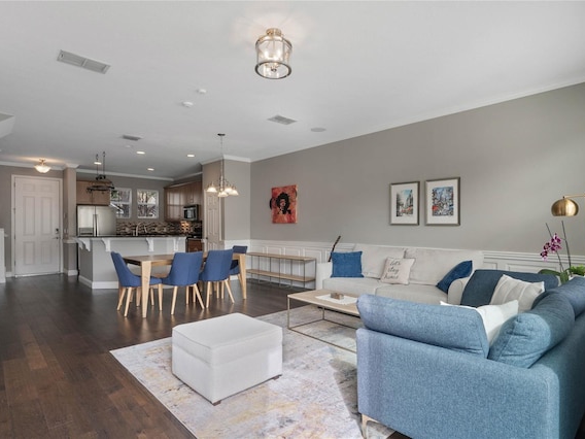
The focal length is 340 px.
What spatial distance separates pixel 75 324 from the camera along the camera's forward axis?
424 centimetres

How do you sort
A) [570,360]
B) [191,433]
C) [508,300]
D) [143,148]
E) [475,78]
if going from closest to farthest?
[570,360] → [191,433] → [508,300] → [475,78] → [143,148]

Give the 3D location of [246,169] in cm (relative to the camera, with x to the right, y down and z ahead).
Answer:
(-107, -116, 791)

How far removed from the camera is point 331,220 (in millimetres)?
6160

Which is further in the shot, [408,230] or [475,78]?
[408,230]

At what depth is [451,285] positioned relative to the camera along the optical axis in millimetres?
3716

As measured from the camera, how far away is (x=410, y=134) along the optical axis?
500cm

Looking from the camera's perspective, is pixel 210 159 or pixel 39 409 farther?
pixel 210 159

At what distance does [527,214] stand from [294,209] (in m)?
3.99

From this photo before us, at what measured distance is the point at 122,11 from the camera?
96.1 inches

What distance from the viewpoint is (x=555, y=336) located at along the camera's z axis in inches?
63.4

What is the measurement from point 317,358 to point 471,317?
1.88m

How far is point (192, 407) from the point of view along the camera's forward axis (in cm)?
232

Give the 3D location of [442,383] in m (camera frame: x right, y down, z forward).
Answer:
(0.73, 0.80, 1.64)

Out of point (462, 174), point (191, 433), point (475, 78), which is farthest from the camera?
point (462, 174)

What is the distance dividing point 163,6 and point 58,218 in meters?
8.40

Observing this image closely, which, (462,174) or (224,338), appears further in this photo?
(462,174)

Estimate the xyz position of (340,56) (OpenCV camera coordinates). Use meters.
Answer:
(0.44, -1.49, 3.10)

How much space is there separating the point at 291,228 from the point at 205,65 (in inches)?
162

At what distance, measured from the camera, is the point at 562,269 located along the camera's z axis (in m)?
3.60

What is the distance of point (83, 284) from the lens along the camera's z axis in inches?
273

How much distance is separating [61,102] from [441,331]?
4.85 meters

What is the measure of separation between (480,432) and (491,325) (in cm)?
50
